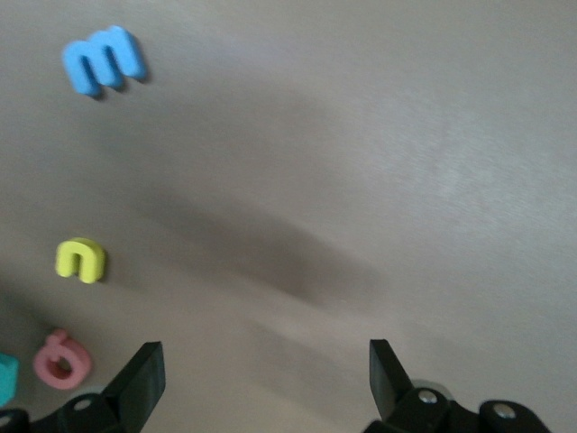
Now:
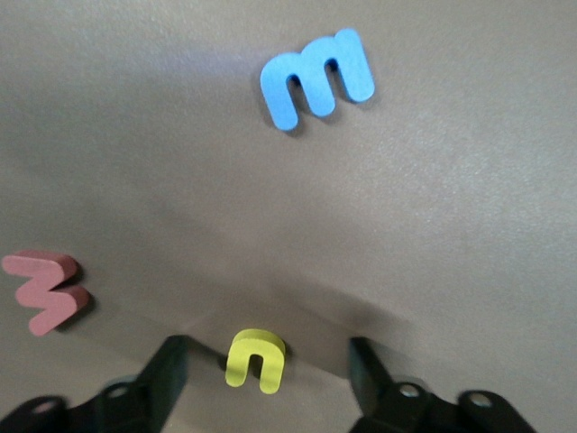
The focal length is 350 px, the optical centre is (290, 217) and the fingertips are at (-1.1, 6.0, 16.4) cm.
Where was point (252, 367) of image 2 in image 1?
[76, 263]
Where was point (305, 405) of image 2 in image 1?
[121, 297]
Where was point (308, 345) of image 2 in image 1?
[132, 255]
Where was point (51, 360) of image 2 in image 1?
out of view
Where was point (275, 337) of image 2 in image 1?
[95, 244]
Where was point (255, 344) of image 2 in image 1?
[77, 246]
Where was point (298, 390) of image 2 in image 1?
[116, 285]
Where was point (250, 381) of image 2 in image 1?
[73, 272]
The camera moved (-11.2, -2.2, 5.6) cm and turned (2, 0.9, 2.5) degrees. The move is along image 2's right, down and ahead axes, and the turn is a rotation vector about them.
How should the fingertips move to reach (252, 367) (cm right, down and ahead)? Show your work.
In image 1: (76, 263)
Lens distortion: small
Corrected for the turn = (76, 263) rotated by (-2, -0.9, -2.5) degrees = (70, 286)
Shift in x = 70 - 252 = -182 px
Pixels from centre = 70 - 290 = -220 px
Depth = (focal length * move right - pixels from centre * move ahead) / shift = (350 * (-11.2) - (-220) * 5.6) / (-182) = (-3920 - (-1232)) / (-182) = -2688 / (-182) = 14.8 cm
Right of the camera = (x - centre x) * depth / focal length = (252 - 290) * 14.8 / 350 = -1.6 cm
Down from the camera = (y - centre y) * depth / focal length = (367 - 217) * 14.8 / 350 = 6.3 cm
From the fingertips = (right, down, depth) - fingertips = (-1.6, 6.3, 14.8) - (-1.1, 6.0, 16.4) = (-0.5, 0.3, -1.6) cm
Between the fingers? yes
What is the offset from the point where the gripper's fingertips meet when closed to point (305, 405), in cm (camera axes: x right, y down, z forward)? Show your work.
In image 1: (121, 297)
Lens distortion: small
Corrected for the turn = (121, 297) rotated by (-2, -0.9, -2.5) degrees = (117, 318)
Shift in x = 117 - 305 = -188 px
Pixels from centre = 117 - 290 = -173 px
Depth = (focal length * move right - pixels from centre * move ahead) / shift = (350 * (-11.2) - (-173) * 5.6) / (-188) = (-3920 - (-968.8)) / (-188) = -2951.2 / (-188) = 15.7 cm
Right of the camera = (x - centre x) * depth / focal length = (305 - 290) * 15.7 / 350 = 0.7 cm
Down from the camera = (y - centre y) * depth / focal length = (405 - 217) * 15.7 / 350 = 8.4 cm
From the fingertips = (right, down, depth) - fingertips = (0.7, 8.4, 15.7) - (-1.1, 6.0, 16.4) = (1.8, 2.4, -0.7) cm
Between the fingers? no
